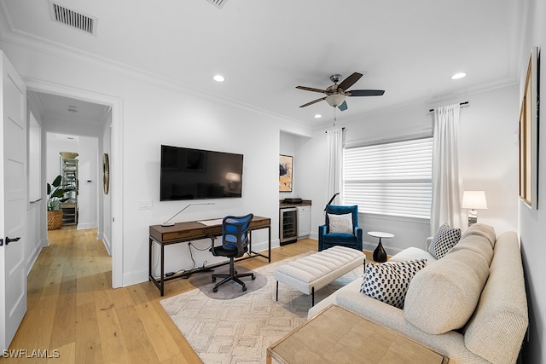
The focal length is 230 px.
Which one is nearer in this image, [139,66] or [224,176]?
[139,66]

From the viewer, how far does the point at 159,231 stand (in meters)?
2.84

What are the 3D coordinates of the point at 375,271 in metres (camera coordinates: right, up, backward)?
(0.66, -0.57, -1.50)

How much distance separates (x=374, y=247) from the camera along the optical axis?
4.64 metres

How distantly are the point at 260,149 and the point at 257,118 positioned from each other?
23.8 inches

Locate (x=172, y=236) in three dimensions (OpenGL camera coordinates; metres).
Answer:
(-1.23, -0.67, -2.88)

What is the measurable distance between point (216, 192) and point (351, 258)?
2.22 m

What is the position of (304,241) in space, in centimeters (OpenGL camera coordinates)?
(74, -137, -540)

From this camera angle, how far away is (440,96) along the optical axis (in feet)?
12.5

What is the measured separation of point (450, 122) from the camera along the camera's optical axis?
366 cm

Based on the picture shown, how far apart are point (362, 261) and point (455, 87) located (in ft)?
9.61

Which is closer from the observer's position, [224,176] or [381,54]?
[381,54]

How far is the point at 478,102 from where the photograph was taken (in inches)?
137

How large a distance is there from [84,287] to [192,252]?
133 centimetres

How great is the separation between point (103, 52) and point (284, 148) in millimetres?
3987

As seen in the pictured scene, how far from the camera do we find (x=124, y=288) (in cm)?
293

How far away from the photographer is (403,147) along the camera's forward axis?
14.2ft

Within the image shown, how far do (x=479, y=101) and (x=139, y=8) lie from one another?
4.44 meters

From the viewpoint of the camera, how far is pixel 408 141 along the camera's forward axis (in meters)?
4.27

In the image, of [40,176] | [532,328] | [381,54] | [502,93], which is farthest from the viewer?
[40,176]

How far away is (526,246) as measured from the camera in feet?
5.61

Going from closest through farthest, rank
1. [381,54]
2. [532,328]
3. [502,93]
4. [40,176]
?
[532,328] → [381,54] → [502,93] → [40,176]
